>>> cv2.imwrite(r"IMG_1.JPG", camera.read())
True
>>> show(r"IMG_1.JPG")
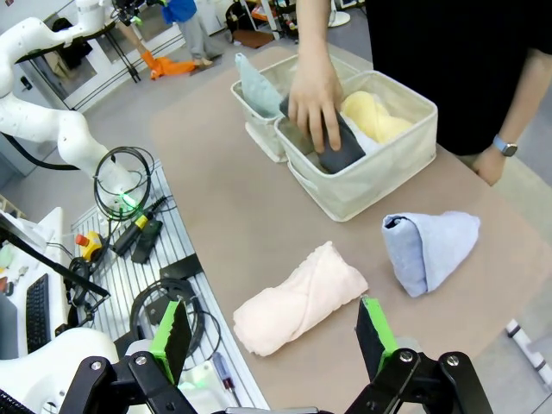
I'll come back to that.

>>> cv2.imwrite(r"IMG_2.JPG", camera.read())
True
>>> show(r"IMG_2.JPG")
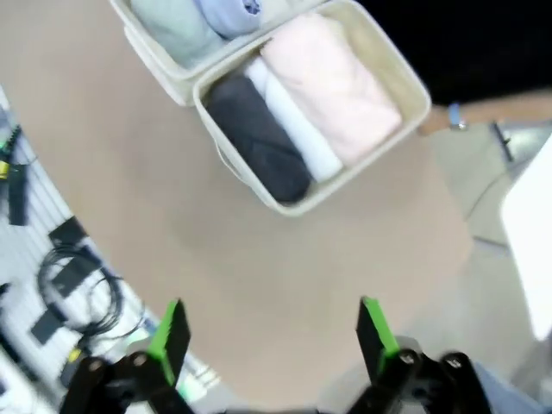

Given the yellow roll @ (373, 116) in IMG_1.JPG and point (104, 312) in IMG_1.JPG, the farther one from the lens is point (104, 312) in IMG_1.JPG.
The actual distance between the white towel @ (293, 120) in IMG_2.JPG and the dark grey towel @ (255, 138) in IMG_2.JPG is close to 6 cm.
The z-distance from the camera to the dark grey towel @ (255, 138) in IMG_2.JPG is 43 cm.
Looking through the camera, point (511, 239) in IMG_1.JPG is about 48 cm away.
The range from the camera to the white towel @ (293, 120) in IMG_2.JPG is 43 cm.
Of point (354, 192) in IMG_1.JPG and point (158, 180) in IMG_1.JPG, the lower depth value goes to point (354, 192) in IMG_1.JPG.
